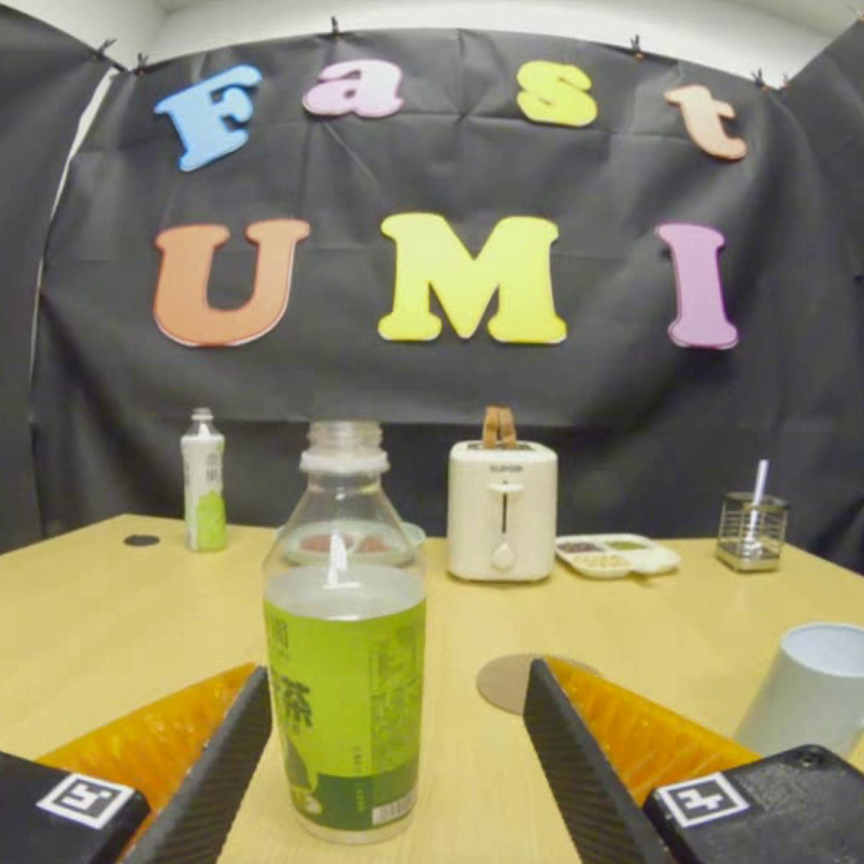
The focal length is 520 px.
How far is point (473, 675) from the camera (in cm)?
34.5
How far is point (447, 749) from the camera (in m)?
0.250
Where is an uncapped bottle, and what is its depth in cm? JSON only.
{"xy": [347, 651], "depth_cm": 15.2}
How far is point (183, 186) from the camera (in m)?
0.847
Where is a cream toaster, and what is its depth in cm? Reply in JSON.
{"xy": [502, 510], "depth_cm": 55.8}
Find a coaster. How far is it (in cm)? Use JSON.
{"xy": [507, 680], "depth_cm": 33.7}
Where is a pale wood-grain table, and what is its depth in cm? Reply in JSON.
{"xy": [4, 651], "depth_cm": 28.2}
